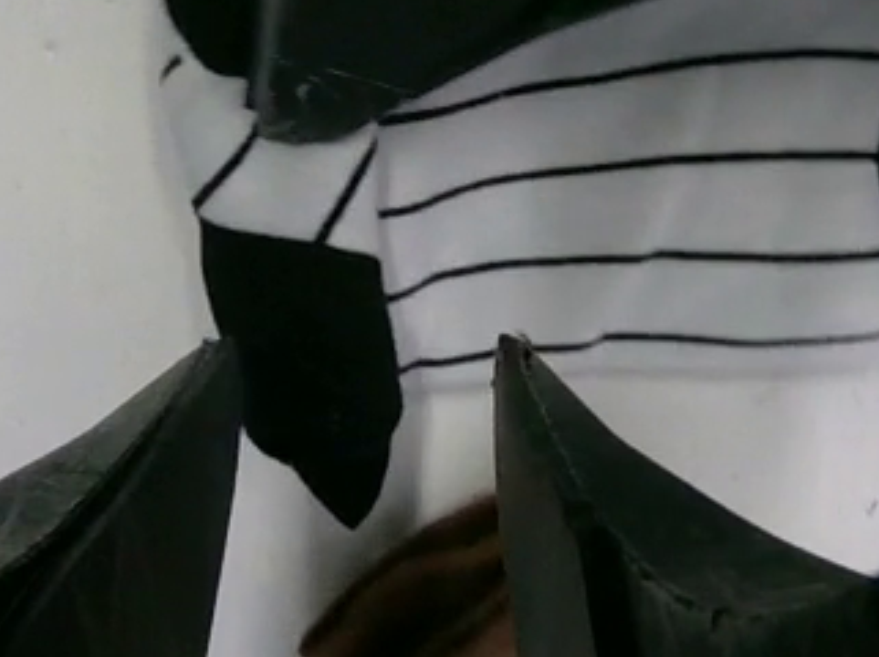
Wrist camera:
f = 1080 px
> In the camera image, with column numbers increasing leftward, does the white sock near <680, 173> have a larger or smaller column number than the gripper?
Smaller.
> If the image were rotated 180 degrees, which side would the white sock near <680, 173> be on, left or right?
Left.
